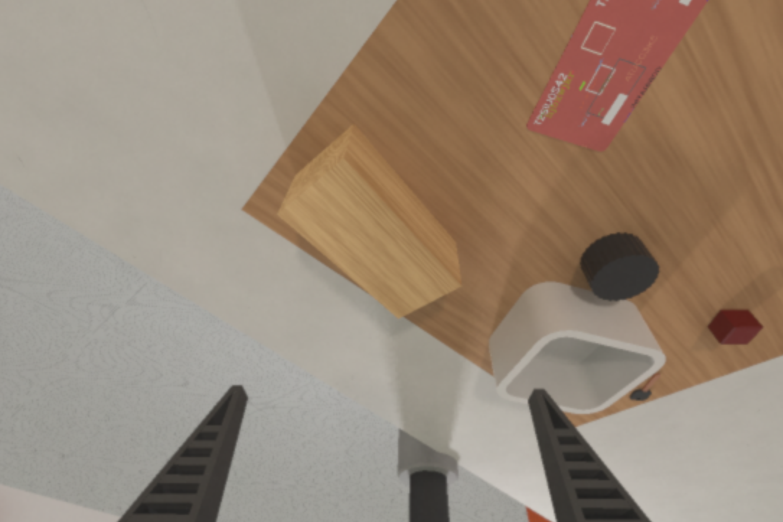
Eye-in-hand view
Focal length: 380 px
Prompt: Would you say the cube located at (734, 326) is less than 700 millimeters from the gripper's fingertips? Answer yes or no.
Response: yes

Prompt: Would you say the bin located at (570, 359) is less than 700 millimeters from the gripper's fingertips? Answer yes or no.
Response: yes

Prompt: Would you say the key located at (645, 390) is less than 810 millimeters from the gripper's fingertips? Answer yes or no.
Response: yes

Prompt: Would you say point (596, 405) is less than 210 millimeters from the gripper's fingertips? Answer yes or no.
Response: no

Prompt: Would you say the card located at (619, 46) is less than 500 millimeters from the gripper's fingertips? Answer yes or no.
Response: yes

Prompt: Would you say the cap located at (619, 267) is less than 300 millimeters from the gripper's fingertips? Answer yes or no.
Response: yes

